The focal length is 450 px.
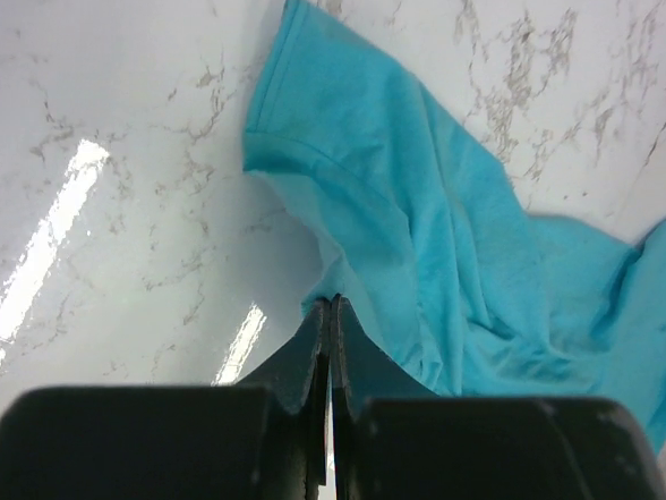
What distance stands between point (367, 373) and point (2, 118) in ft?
0.805

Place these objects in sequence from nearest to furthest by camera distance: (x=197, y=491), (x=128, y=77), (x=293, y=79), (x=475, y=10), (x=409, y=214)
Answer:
(x=197, y=491) < (x=128, y=77) < (x=293, y=79) < (x=409, y=214) < (x=475, y=10)

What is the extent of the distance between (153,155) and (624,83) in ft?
1.291

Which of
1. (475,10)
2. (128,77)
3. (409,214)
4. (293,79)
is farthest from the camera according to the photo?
(475,10)

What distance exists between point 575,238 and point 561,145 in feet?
0.264

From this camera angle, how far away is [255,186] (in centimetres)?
28.2

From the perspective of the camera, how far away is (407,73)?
0.289m

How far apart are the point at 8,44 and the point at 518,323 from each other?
14.60 inches

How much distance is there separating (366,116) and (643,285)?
31.4 cm

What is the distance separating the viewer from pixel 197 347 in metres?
0.285

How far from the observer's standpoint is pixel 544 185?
0.370 m

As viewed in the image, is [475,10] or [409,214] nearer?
[409,214]

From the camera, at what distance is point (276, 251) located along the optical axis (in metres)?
0.294

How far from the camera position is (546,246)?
0.363 metres

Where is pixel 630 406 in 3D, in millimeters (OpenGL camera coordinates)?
(313, -165, -459)

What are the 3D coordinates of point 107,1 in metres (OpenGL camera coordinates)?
(-0.121, 0.133, -0.237)

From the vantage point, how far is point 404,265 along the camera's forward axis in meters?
0.295

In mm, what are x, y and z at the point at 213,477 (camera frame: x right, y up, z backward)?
(-8, -15, -30)

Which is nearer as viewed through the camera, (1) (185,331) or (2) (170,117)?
(2) (170,117)

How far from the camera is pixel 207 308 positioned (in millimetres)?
284

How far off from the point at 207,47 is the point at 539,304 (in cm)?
29.7

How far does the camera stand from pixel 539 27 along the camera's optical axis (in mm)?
343

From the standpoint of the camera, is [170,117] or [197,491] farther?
[170,117]
